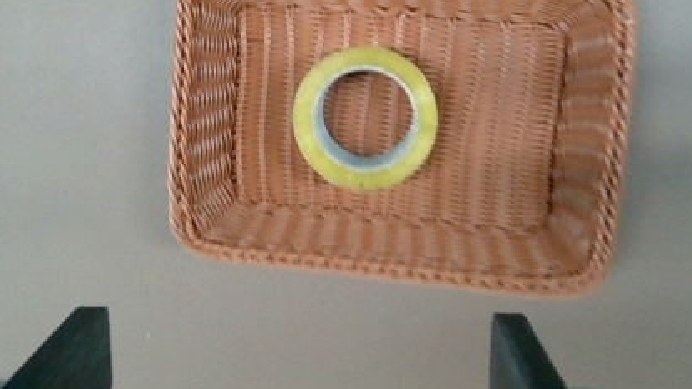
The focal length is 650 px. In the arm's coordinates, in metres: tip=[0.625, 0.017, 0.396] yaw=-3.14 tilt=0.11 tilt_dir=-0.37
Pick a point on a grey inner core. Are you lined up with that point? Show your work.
Grey inner core: pixel (358, 162)
Spot straight below the gripper: (376, 157)
Error right in the image ≈ -0.015 m
Error up in the image ≈ -0.004 m
Image right, in the arm's axes = (cos(yaw), sin(yaw)) = (cos(-3.14), sin(-3.14)) = (-1.000, -0.002)
Image up, in the arm's axes = (-sin(yaw), cos(yaw)) = (0.002, -1.000)
Move = error right · image right + error up · image up = -0.015 · (-1.000, -0.002) + (-0.004) · (0.002, -1.000) = (0.015, 0.004) m
Goal = tip + move = (0.625, 0.017) + (0.015, 0.004) = (0.640, 0.021) m
Distance to move = √(0.015² + 0.004²) = 0.016 m
Lined up (within 0.02 m)? 0.016 < 0.02, so yes
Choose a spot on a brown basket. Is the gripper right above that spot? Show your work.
Brown basket: pixel (525, 50)
Spot straight below the gripper: (376, 157)
Error right in the image ≈ 0.123 m
Error up in the image ≈ 0.085 m
Image right, in the arm's axes = (cos(yaw), sin(yaw)) = (cos(-3.14), sin(-3.14)) = (-1.000, -0.002)
Image up, in the arm's axes = (-sin(yaw), cos(yaw)) = (0.002, -1.000)
Move = error right · image right + error up · image up = 0.123 · (-1.000, -0.002) + 0.085 · (0.002, -1.000) = (-0.123, -0.085) m
Goal = tip + move = (0.625, 0.017) + (-0.123, -0.085) = (0.502, -0.068) m
Distance to move = √((-0.123)² + (-0.085)²) = 0.150 m
Lined up (within 0.02 m)? 0.150 ≥ 0.02, so no
